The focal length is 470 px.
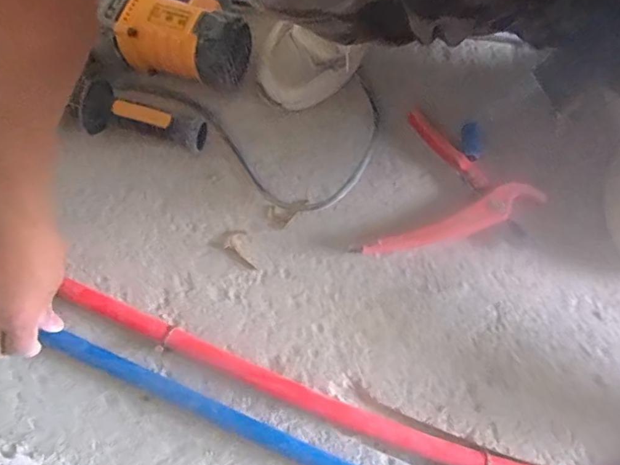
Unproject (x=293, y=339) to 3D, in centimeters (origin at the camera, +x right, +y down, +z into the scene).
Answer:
(-1.7, 11.1, 48.5)

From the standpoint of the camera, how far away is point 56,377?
46.4 centimetres

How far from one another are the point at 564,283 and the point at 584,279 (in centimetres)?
2.3

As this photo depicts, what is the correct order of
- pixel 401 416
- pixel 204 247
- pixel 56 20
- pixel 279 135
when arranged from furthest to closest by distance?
pixel 279 135 → pixel 204 247 → pixel 401 416 → pixel 56 20

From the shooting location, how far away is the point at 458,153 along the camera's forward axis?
550 mm

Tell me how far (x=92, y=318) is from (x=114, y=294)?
0.106 ft

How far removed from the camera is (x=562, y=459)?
455 mm

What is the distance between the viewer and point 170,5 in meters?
0.53

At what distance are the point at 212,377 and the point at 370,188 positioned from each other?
0.888ft

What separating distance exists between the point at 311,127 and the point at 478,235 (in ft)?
0.77

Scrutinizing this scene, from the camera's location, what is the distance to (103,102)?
21.72 inches

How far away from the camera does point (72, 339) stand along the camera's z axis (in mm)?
467

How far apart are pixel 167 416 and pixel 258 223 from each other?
8.59 inches

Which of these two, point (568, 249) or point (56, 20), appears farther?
point (568, 249)

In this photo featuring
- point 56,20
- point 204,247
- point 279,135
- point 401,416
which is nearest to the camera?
point 56,20

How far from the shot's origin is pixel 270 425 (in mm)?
452

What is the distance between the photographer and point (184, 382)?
1.544 feet

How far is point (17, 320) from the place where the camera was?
40.2cm

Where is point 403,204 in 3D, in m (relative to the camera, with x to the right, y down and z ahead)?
(0.107, -0.032, 0.535)

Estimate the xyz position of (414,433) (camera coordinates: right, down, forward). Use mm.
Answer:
(101, 193, 454)

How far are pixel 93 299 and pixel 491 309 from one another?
1.360ft

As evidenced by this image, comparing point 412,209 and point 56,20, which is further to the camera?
point 412,209
